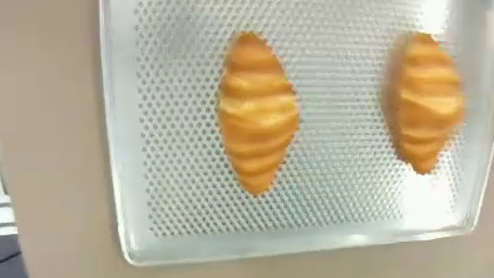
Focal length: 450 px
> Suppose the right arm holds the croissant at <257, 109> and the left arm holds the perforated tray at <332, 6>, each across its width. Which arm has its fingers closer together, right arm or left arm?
Right arm.
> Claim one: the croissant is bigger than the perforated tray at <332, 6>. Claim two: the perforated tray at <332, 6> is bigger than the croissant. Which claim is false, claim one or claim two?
Claim one.
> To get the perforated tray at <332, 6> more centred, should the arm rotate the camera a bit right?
Yes.
